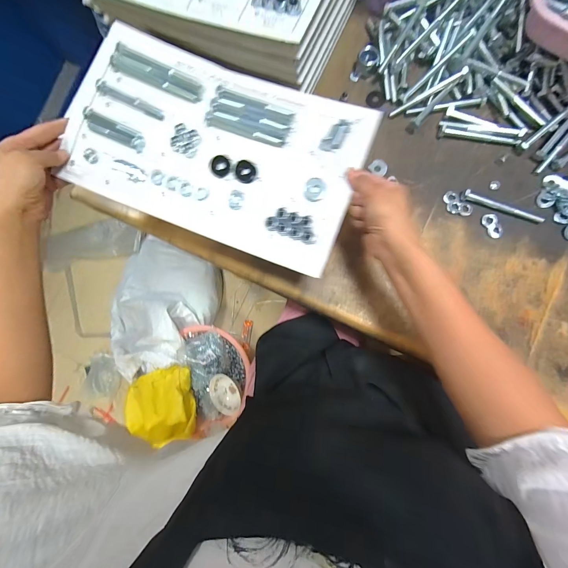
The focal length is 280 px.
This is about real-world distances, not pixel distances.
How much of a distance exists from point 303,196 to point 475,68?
345 mm

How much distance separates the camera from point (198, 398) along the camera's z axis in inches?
41.35

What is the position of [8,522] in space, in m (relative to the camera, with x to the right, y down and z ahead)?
(-0.193, 0.167, 0.196)

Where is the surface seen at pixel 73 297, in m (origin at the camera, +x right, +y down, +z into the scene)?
(-0.950, 0.061, 1.264)

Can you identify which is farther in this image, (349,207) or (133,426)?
(133,426)

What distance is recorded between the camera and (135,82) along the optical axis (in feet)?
1.24

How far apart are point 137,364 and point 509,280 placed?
1.12m

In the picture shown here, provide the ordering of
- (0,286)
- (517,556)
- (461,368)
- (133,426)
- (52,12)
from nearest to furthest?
1. (517,556)
2. (461,368)
3. (0,286)
4. (133,426)
5. (52,12)

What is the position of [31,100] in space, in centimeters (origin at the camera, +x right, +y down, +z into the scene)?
(-116.3, -84.4, 128.9)

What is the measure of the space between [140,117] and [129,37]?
10.7 centimetres

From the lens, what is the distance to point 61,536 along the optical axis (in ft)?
0.62

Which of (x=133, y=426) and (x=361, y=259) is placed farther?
(x=133, y=426)

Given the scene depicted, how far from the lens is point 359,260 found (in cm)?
43.5

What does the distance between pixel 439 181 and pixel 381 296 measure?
20.1 centimetres

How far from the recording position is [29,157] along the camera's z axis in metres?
0.33

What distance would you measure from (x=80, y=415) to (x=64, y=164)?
1.059ft

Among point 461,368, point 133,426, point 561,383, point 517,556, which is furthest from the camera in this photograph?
point 133,426

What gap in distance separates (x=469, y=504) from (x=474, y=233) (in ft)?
1.16

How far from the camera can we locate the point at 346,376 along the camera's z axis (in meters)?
0.43

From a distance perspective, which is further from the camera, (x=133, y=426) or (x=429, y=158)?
(x=133, y=426)

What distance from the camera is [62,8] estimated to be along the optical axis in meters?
1.18

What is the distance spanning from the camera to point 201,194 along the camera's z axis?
37.2 cm

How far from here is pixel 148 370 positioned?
3.509ft
